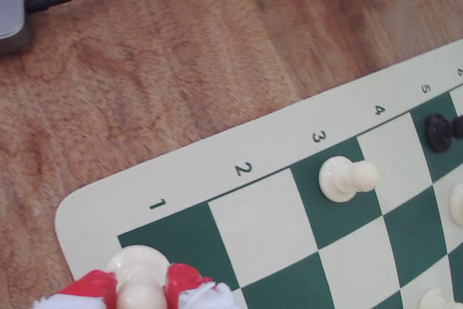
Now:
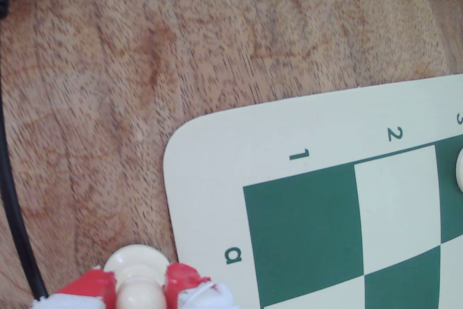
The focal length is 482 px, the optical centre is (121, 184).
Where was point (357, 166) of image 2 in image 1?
[211, 203]
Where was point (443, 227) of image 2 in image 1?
[316, 235]
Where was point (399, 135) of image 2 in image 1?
[248, 169]
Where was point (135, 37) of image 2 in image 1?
[21, 141]
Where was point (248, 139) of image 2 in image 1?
[113, 199]
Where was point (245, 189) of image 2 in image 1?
[119, 237]
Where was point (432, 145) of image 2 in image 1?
[288, 169]
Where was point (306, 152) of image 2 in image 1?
[162, 201]
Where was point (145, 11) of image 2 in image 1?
[25, 120]
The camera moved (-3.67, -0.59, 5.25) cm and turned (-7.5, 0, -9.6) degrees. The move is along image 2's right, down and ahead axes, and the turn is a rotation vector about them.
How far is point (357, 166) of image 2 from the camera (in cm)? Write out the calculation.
In image 1: (211, 203)
Lens distortion: too large to triangulate
Depth ≈ 12.8 cm
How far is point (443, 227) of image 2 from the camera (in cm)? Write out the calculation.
In image 1: (316, 235)
Lens distortion: too large to triangulate
Depth ≈ 13.0 cm
